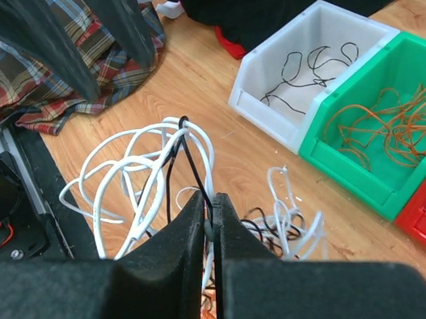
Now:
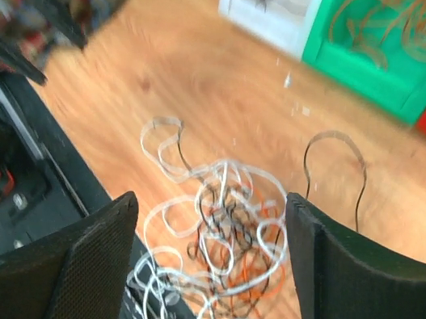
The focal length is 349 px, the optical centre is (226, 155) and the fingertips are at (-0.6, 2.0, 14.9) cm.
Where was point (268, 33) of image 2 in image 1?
[271, 127]
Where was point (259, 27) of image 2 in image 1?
[263, 120]
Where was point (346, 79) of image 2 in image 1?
[335, 174]
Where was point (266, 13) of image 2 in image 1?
[270, 109]
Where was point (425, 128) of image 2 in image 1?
[403, 224]
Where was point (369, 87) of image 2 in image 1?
[355, 183]
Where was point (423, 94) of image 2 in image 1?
[401, 194]
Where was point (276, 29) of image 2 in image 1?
[278, 124]
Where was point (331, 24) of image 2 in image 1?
[325, 127]
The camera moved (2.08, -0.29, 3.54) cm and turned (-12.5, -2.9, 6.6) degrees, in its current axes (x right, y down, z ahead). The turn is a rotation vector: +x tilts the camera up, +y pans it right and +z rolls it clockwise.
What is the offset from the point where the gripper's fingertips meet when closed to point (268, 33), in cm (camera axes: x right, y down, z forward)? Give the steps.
Same point in image 1: (271, 127)
Lens distortion: small
Without the rotation = (271, 127) rotated by (12.5, 2.9, -6.6) degrees = (283, 41)
Parallax in x = 283 - 268 = 15 px
Pixels from centre = 283 - 226 = 57 px
Depth = (focal length * move right - pixels from centre * move ahead) / parallax = (349 * 2.08 - 57 * 3.54) / 15 = (725.92 - 201.78) / 15 = 524.14 / 15 = 34.9 cm
Right of the camera = (x - centre x) * depth / focal length = (268 - 226) * 34.9 / 349 = 4.2 cm
Down from the camera = (y - centre y) * depth / focal length = (33 - 155) * 34.9 / 349 = -12.2 cm
Offset = (right, down, depth) - fingertips = (4.2, -12.2, 34.9) - (-0.6, 2.0, 14.9) = (4.8, -14.2, 20.0) cm
If I closed now, would that point be between the fingertips? no
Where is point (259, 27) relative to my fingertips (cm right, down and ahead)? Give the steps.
Same point in image 1: (263, 120)
Lens distortion: small
Without the rotation = (263, 120) rotated by (12.5, 2.9, -6.6) degrees = (274, 34)
Parallax in x = 274 - 259 = 15 px
Pixels from centre = 274 - 226 = 48 px
Depth = (focal length * move right - pixels from centre * move ahead) / parallax = (349 * 2.08 - 48 * 3.54) / 15 = (725.92 - 169.92) / 15 = 556 / 15 = 37.1 cm
Right of the camera ~ 3.5 cm
Down from the camera ~ -13.8 cm
Offset = (right, down, depth) - fingertips = (3.5, -13.8, 37.1) - (-0.6, 2.0, 14.9) = (4.1, -15.8, 22.2) cm
If I closed now, would that point be between the fingertips? no
